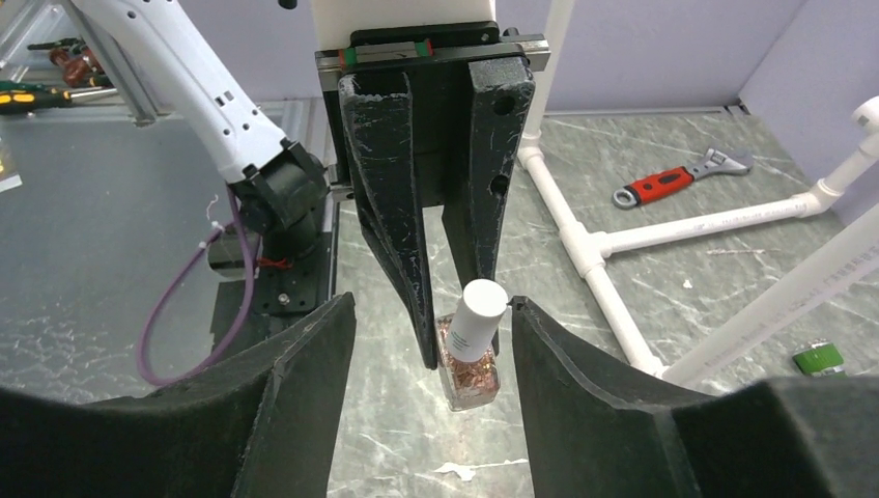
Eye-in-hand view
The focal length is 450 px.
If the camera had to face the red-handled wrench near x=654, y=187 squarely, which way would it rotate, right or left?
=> right
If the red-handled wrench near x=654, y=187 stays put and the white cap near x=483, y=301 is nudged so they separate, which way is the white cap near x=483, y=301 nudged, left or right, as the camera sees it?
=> left
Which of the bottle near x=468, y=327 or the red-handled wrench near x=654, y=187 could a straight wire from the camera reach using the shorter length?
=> the bottle
